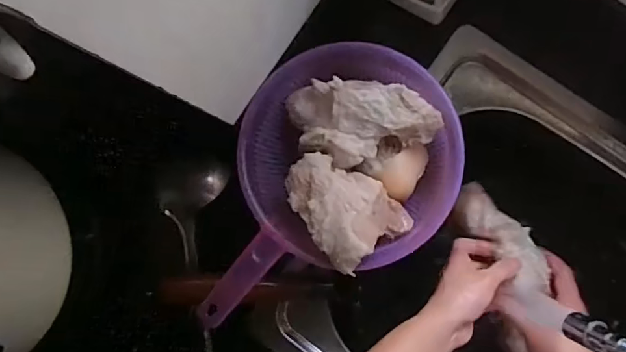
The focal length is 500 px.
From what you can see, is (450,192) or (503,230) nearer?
(450,192)

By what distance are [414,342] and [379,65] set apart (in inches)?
10.03

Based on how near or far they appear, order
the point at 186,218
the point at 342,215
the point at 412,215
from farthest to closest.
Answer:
1. the point at 186,218
2. the point at 412,215
3. the point at 342,215

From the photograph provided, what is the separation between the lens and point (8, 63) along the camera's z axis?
250mm

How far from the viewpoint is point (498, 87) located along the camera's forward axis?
1.765ft

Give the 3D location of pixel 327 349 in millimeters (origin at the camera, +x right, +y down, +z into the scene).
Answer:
(18, 197, 558)

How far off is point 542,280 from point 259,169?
298 mm

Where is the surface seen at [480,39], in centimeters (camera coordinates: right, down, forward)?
(17.6, -14.1, 52.7)

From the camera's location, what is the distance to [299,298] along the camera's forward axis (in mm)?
555

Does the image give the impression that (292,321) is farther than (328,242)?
Yes

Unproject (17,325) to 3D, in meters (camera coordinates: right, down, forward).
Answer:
(-0.242, 0.124, 0.425)

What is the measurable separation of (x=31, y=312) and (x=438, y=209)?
0.368m

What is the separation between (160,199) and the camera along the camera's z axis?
0.528 metres

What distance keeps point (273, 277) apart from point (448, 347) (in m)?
0.203

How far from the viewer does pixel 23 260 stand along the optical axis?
431mm

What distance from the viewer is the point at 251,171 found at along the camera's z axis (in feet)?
1.612

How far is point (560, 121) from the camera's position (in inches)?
20.81

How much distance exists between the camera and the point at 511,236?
19.81 inches

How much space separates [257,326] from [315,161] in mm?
214

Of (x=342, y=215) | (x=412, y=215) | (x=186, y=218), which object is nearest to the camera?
(x=342, y=215)

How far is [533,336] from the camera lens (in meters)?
0.464

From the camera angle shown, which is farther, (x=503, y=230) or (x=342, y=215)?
(x=503, y=230)

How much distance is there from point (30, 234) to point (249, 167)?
195mm
